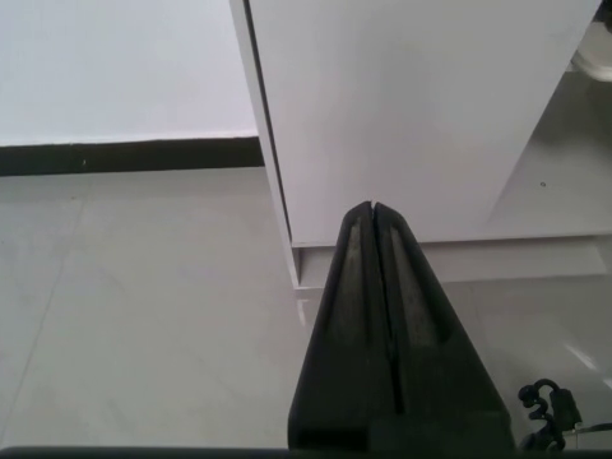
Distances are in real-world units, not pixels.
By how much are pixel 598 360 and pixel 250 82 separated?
2.068 ft

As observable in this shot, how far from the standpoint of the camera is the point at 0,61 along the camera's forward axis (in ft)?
2.11

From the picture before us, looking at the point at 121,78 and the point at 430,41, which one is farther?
the point at 121,78

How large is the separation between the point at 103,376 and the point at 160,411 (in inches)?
4.03

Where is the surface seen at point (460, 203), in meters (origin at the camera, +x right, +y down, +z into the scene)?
(0.181, -0.031, 0.477)

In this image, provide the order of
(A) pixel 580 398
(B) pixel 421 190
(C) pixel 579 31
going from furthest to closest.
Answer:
(A) pixel 580 398
(B) pixel 421 190
(C) pixel 579 31

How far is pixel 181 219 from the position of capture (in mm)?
753

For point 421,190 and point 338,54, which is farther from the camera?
point 421,190

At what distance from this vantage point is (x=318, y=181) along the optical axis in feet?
1.45

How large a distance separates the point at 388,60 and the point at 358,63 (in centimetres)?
2.3

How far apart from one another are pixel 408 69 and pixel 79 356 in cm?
60.7

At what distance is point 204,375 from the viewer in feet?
2.00

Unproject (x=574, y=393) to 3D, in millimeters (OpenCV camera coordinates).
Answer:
(387, 237, 564)

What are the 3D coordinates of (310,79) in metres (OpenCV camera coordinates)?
(0.003, -0.121, 0.336)

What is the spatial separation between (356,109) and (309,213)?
158 millimetres

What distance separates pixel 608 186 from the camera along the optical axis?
1.847 ft

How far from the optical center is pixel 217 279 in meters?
0.69

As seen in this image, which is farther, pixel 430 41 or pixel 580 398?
pixel 580 398

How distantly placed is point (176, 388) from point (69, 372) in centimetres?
16.1

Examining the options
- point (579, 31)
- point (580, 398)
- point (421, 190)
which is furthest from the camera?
point (580, 398)

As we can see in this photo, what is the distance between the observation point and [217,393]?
23.43 inches

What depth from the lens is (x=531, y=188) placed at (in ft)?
1.87

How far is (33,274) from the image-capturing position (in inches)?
28.01
